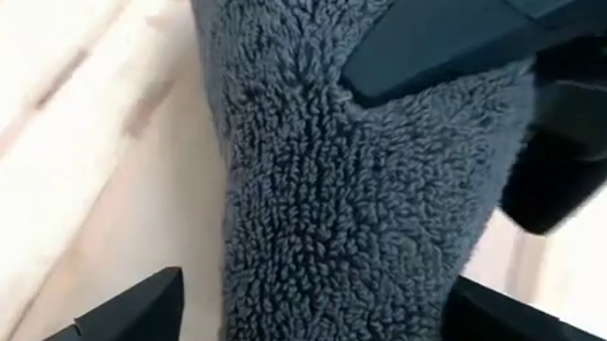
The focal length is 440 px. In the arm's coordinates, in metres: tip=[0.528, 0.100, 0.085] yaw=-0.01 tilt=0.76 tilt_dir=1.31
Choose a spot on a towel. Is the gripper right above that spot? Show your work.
Towel: pixel (360, 240)
Spot straight below the gripper: (308, 288)
Offset right in the picture ≈ -0.001 m
Offset up in the picture ≈ 0.001 m
Picture right, in the arm's axes = (cos(yaw), sin(yaw)) = (cos(-0.01), sin(-0.01)) = (1.000, -0.010)
Picture up, in the arm's axes = (-sin(yaw), cos(yaw)) = (0.010, 1.000)
Move = offset right · picture right + offset up · picture up = -0.001 · (1.000, -0.010) + 0.001 · (0.010, 1.000) = (-0.001, 0.001) m
New position = tip + move = (0.528, 0.100) + (-0.001, 0.001) = (0.527, 0.101) m
Distance to move = √((-0.001)² + 0.001²) = 0.001 m
Lined up (within 0.02 m)? 0.001 < 0.02, so yes
